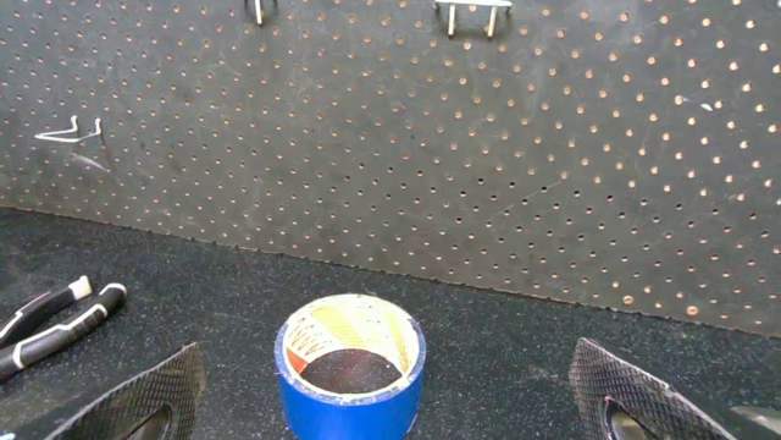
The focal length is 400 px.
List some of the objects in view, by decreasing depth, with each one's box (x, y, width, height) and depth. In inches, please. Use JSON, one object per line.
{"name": "black-handled pliers", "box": [0, 276, 127, 105], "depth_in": 10.8}
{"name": "blue tape roll", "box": [275, 295, 151, 145], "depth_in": 8.6}

